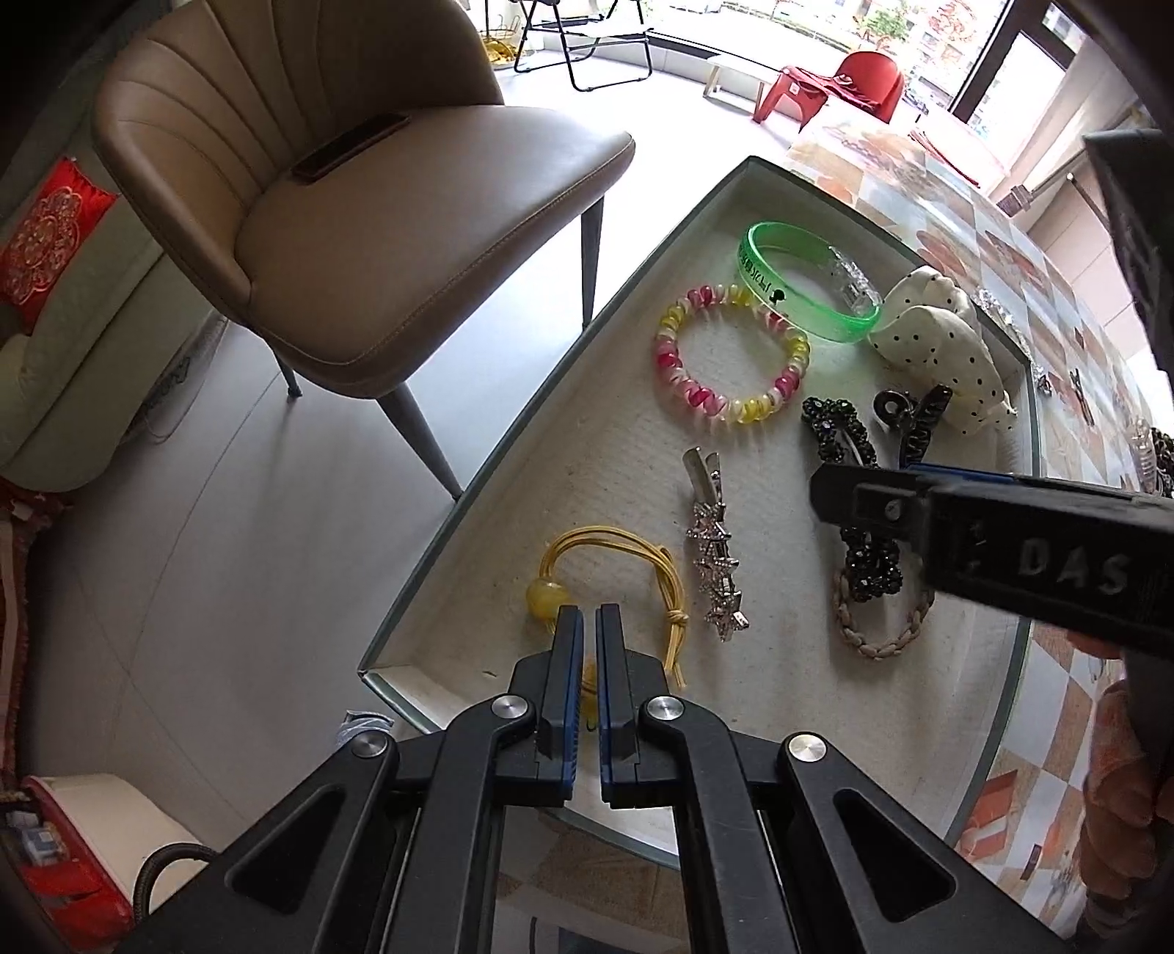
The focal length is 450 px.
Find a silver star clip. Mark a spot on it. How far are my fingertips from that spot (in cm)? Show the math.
Where the fingertips would meet: at (591, 620), depth ≈ 13.1 cm
Silver star clip: at (716, 551), depth ≈ 13.8 cm
Forward = object depth - fingertip depth = 13.8 - 13.1 = 0.7 cm
Right of the fingertips ≈ 3.9 cm
Down from the fingertips ≈ -1.9 cm
Total distance = √(forward² + right² + down²) = √(0.7² + 3.9² + (-1.9)²) = 4.4 cm
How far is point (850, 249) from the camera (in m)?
0.19
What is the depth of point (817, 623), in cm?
14.3
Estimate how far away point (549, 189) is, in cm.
38.4
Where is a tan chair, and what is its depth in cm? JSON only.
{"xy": [353, 221], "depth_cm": 35.1}
